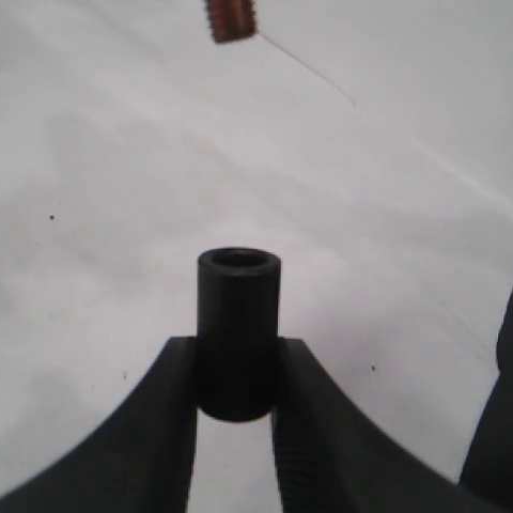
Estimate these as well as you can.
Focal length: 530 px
The true length of the black tube sleeve at (238, 310), not its pixel size, is four centimetres.
The distance from the camera to the black tube sleeve at (238, 310) is eleven centimetres.
